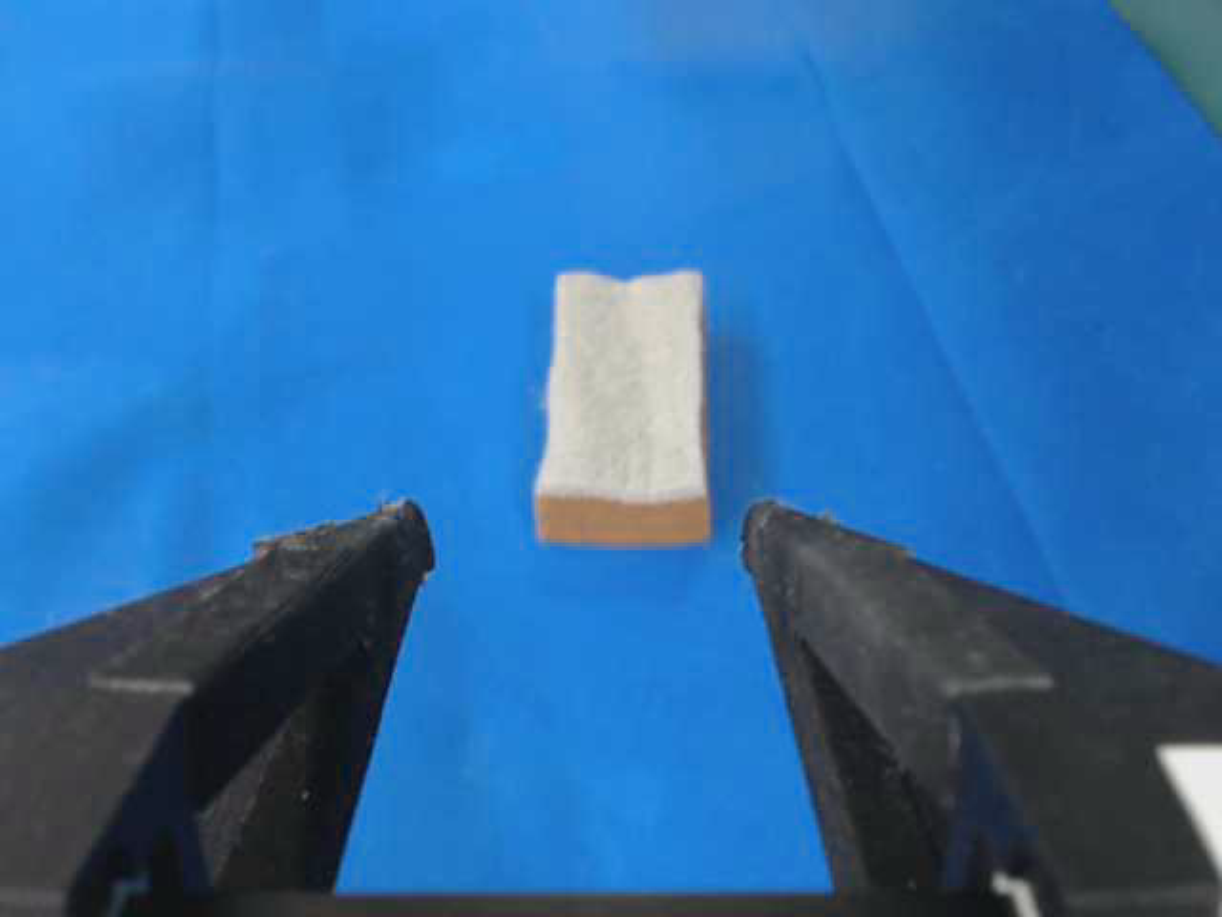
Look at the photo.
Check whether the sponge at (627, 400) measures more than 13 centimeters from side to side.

no

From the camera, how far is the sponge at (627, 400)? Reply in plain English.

In this image, the depth of the sponge at (627, 400) is roughly 16.8 inches.

